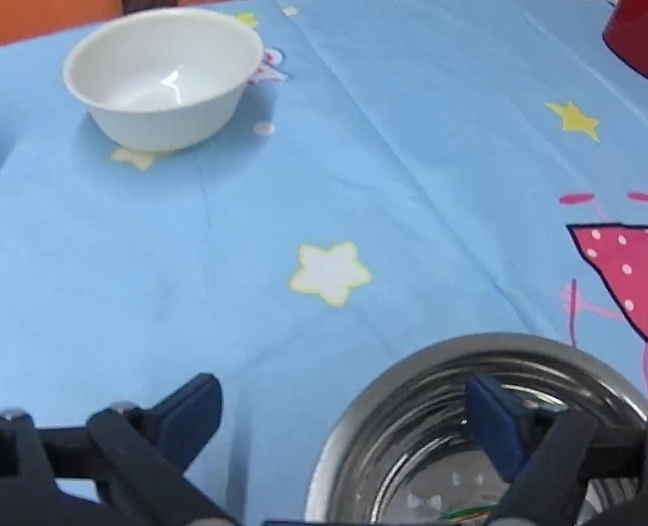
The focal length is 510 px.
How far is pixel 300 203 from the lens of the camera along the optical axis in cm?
27.0

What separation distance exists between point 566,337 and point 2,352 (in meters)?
0.27

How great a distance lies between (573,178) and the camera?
0.31m

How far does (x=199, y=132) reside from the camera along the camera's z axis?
0.877 ft

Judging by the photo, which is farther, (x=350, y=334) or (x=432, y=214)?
(x=432, y=214)

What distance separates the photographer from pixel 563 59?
42.7 cm

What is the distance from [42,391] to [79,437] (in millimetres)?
126

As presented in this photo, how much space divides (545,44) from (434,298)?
347 millimetres

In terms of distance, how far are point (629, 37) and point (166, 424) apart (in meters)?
0.57

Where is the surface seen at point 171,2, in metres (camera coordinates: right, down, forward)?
(-0.326, -0.536, 0.934)

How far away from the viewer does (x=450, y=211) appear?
0.28 meters

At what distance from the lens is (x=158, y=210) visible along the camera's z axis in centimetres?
25.6

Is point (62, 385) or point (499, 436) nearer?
point (499, 436)

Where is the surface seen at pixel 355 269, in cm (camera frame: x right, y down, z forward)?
(1.5, 0.3, 24.7)

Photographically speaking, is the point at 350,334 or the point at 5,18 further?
the point at 5,18

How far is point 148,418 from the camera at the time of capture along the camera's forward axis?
104mm

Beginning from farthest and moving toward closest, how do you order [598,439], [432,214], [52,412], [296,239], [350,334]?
[432,214]
[296,239]
[350,334]
[52,412]
[598,439]

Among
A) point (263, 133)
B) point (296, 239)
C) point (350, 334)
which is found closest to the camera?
point (350, 334)

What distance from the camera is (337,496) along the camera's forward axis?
0.13 meters

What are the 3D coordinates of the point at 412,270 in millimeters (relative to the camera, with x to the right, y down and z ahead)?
(44, 4, 251)

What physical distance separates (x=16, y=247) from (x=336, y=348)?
17.0 centimetres

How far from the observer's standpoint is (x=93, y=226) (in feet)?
0.80

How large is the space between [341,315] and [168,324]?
7.8 cm
